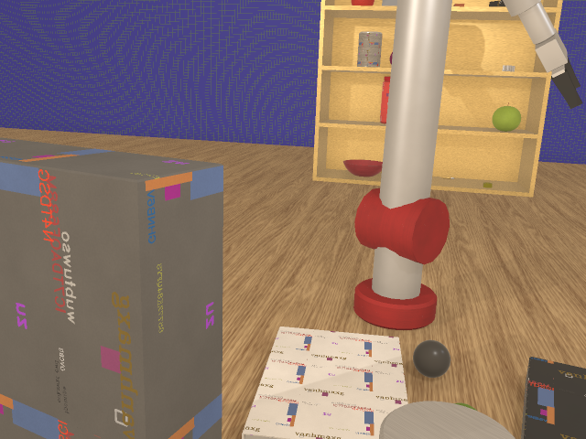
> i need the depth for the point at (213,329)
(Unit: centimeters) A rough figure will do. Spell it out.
twenty-six centimetres
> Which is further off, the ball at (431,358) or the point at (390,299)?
the point at (390,299)
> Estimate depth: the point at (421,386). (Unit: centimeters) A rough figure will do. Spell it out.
fifty-six centimetres
